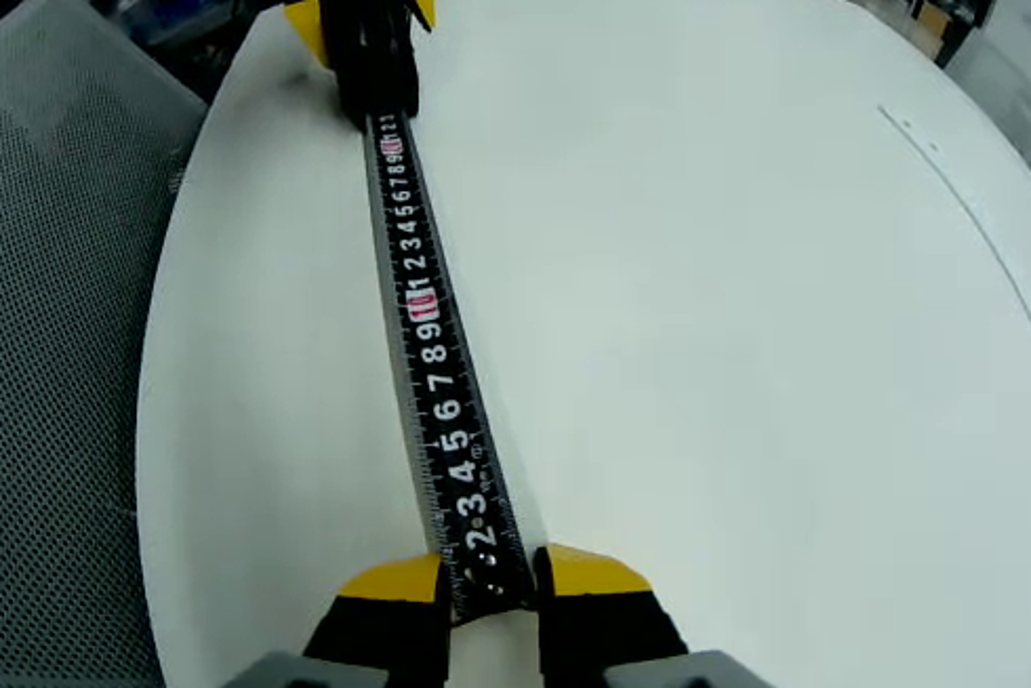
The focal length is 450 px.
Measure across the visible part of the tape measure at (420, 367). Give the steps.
Real span ≈ 2.7 cm
Edges: (394, 375), (469, 355)
Apparent span = sqrt((469 - 394)^2 + (375 - 355)^2) = 78 px
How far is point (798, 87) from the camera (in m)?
0.259
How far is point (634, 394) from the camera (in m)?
0.151
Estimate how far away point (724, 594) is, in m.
0.117
